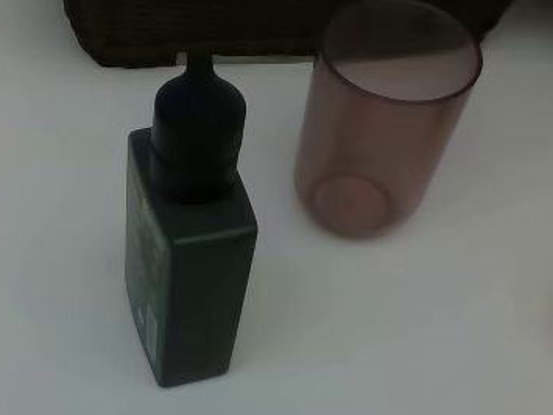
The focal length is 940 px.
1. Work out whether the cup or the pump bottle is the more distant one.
cup
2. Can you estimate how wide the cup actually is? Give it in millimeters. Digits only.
65
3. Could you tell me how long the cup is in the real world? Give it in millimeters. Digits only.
112
